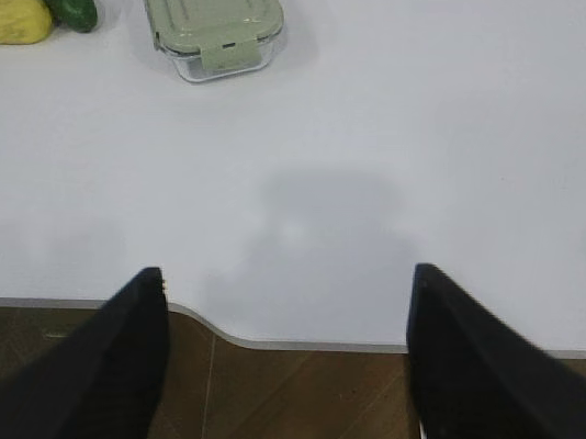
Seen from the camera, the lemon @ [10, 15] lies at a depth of 461 millimeters.
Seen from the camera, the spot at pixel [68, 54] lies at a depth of 478 millimeters.
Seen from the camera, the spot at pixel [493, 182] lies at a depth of 402 millimeters.
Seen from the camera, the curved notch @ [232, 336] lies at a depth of 346 millimeters.
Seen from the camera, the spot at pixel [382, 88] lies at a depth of 453 millimeters.
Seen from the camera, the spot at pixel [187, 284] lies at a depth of 363 millimeters.
